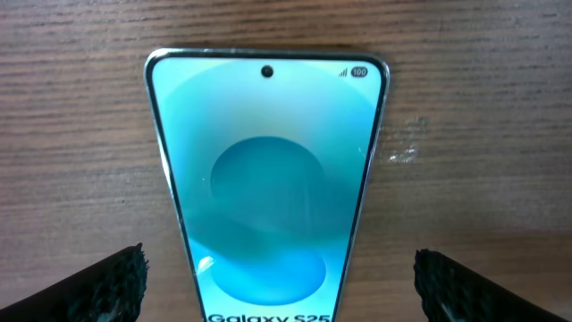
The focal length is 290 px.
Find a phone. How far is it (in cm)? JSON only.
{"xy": [266, 114], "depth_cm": 9.2}
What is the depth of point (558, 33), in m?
0.09
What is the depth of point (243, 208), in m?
0.11
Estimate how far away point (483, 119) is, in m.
0.10
